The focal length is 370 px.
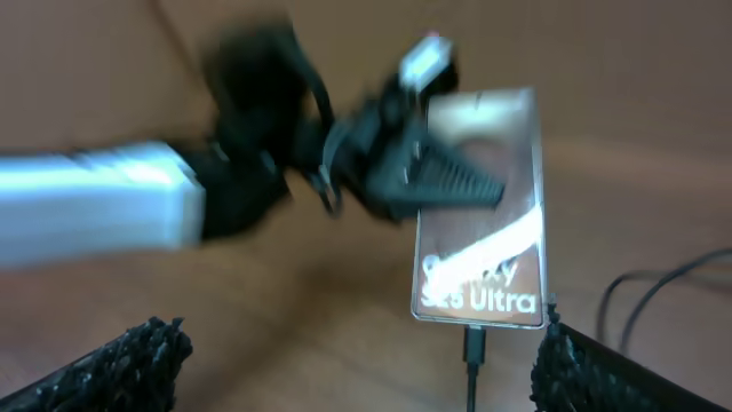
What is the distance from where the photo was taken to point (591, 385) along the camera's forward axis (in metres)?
0.075

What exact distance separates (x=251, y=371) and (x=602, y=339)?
0.413m

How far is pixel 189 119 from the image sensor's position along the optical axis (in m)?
0.915

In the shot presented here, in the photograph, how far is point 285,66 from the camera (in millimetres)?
256

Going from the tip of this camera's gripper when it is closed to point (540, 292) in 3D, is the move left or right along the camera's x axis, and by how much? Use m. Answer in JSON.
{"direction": "right", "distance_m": 0.104}

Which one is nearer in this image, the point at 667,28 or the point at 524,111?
the point at 524,111

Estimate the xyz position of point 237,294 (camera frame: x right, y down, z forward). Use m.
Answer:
(-0.185, 0.133, 0.548)

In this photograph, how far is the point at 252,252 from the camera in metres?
0.593

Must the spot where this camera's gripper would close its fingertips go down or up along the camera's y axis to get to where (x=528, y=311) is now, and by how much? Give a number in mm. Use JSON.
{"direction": "down", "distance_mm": 27}

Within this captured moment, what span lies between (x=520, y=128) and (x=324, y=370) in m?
0.354

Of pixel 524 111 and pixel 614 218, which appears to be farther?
pixel 614 218

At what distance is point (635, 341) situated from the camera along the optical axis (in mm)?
391

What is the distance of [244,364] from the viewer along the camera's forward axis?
476mm

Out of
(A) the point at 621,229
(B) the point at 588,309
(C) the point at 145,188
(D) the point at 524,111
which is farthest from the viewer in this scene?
(A) the point at 621,229

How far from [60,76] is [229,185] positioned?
0.741 m

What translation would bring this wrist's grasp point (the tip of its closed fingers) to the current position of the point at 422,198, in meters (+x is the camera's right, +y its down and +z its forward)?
(0.040, -0.039, 0.150)

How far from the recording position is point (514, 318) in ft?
0.703

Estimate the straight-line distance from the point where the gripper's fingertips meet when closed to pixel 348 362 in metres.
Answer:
0.386

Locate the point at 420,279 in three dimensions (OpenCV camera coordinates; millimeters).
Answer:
(37, 49, 241)

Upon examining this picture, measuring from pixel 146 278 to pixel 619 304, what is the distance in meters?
0.676

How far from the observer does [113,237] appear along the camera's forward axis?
0.763 feet

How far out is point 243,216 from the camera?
280 millimetres

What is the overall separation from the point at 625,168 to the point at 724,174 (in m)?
0.111

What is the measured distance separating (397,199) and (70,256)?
0.206 m

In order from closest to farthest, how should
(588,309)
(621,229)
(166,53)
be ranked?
(588,309) < (621,229) < (166,53)

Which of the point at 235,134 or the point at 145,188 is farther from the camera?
the point at 235,134

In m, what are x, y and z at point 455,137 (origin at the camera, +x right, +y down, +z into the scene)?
(0.066, -0.047, 0.263)
